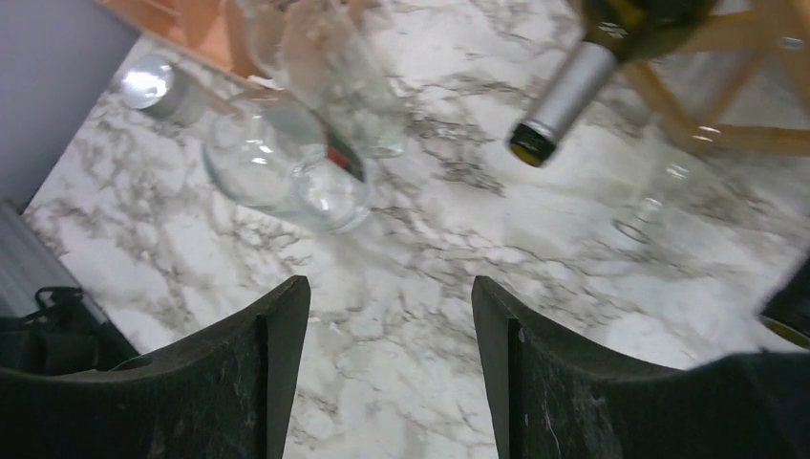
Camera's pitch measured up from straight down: 20°
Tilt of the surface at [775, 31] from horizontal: 83°
